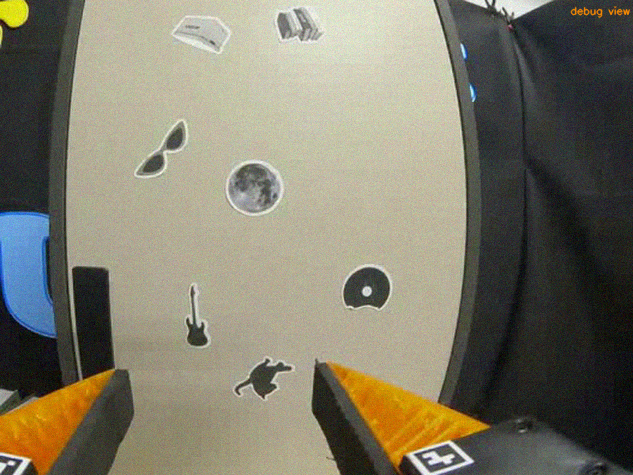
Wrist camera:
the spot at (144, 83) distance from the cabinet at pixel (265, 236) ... 18 cm
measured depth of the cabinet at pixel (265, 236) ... 31 cm
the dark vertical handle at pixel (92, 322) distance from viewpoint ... 29 cm
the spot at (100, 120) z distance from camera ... 28 cm
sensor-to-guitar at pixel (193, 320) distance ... 31 cm
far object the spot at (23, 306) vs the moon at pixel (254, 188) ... the spot at (23, 306)
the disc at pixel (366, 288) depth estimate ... 33 cm
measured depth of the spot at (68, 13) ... 26 cm
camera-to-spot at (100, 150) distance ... 28 cm
